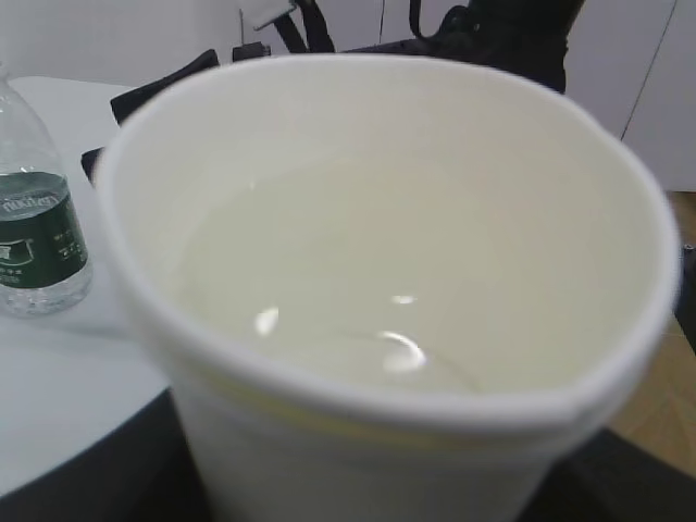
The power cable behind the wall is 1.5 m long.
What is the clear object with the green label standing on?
It is standing on a white tabletop.
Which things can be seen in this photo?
The photo shows a white cup, a clear plastic bottle with a green label, a white table, some black equipment and part of a wooden-looking floor.
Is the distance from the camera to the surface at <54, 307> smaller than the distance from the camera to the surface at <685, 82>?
Yes.
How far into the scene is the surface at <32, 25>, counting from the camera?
75.2 cm.
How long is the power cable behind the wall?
The power cable behind the wall is 1.5 m long.
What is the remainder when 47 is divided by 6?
The remainder is 5.
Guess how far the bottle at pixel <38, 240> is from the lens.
30.6 cm.
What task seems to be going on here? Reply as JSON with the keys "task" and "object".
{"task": "holding or grasping a cup", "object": "white cup"}
